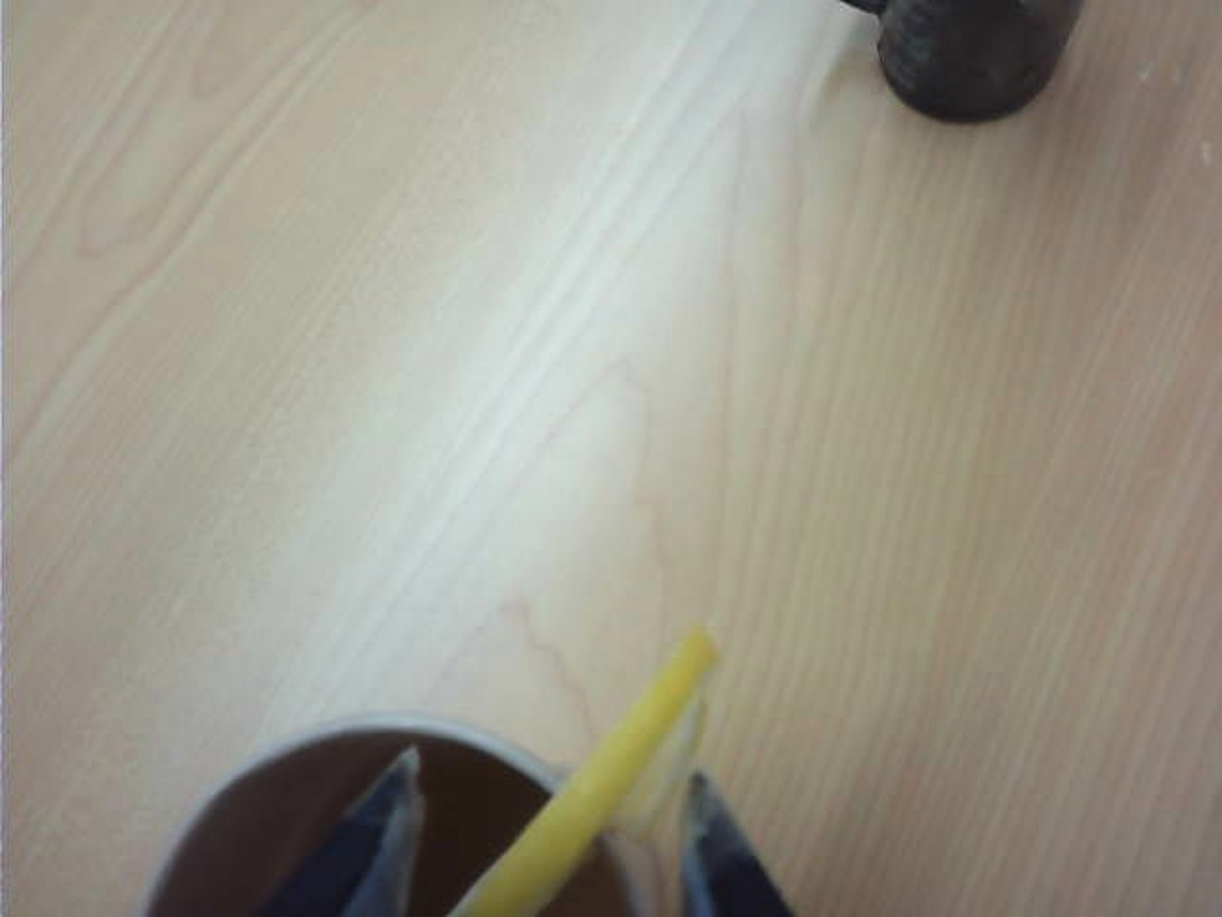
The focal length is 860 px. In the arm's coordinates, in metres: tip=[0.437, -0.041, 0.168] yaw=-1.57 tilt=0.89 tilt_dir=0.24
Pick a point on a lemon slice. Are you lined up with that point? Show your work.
Lemon slice: at (531, 870)
Going straight down, the gripper lands at: (542, 808)
Error right in the image ≈ 0.004 m
Error up in the image ≈ -0.005 m
Image right, in the arm's axes = (cos(yaw), sin(yaw)) = (cos(-1.57), sin(-1.57)) = (0.001, -1.000)
Image up, in the arm's axes = (-sin(yaw), cos(yaw)) = (1.000, 0.001)
Move = error right × image right + error up × image up = 0.004 × (0.001, -1.000) + (-0.005) × (1.000, 0.001) = (-0.005, -0.004) m
New position = tip + move = (0.437, -0.041) + (-0.005, -0.004) = (0.432, -0.045) m
Length of the move = √((-0.005)² + (-0.004)²) = 0.006 m
Lined up (within 0.02 m)? 0.006 < 0.02, so yes
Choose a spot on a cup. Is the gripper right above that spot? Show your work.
Cup: at (277, 807)
Going straight down, the gripper lands at: (542, 808)
Error right in the image ≈ -0.054 m
Error up in the image ≈ -0.002 m
Image right, in the arm's axes = (cos(yaw), sin(yaw)) = (cos(-1.57), sin(-1.57)) = (0.001, -1.000)
Image up, in the arm's axes = (-sin(yaw), cos(yaw)) = (1.000, 0.001)
Move = error right × image right + error up × image up = -0.054 × (0.001, -1.000) + (-0.002) × (1.000, 0.001) = (-0.002, 0.054) m
New position = tip + move = (0.437, -0.041) + (-0.002, 0.054) = (0.435, 0.013) m
Length of the move = √((-0.002)² + 0.054²) = 0.054 m
Lined up (within 0.02 m)? 0.054 ≥ 0.02, so no
